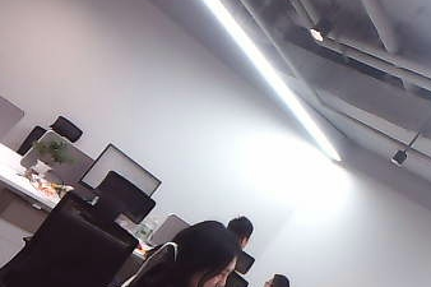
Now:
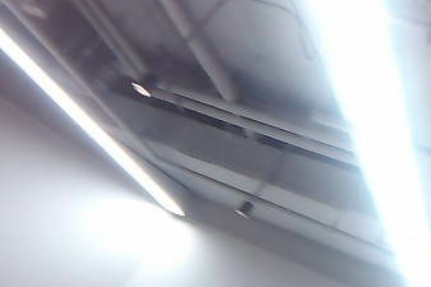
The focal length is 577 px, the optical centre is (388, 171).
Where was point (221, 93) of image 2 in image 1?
[384, 44]
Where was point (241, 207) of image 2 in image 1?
[396, 156]
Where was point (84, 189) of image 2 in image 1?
[258, 129]
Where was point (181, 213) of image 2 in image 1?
[340, 159]
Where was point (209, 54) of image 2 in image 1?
[377, 5]
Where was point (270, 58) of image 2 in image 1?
out of view
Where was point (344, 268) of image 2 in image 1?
out of view
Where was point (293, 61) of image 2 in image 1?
out of view
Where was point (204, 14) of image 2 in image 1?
out of view
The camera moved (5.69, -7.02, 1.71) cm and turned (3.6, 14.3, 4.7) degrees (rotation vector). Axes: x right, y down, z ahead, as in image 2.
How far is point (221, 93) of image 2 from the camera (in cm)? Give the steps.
Match in image 1: (384, 44)
Lens distortion: small
Corrected for the turn = (384, 44) rotated by (-3.6, -14.3, -4.7) degrees = (228, 85)
Shift in y = 85 − 93 = -8 px, too small to triangulate
Depth ≈ 499.1 cm
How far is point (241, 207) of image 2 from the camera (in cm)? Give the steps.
Match in image 1: (396, 156)
Lens distortion: small
Corrected for the turn = (396, 156) rotated by (-3.6, -14.3, -4.7) degrees = (250, 198)
Shift in x = 250 − 241 = 9 px, too small to triangulate
Depth ≈ 496.4 cm
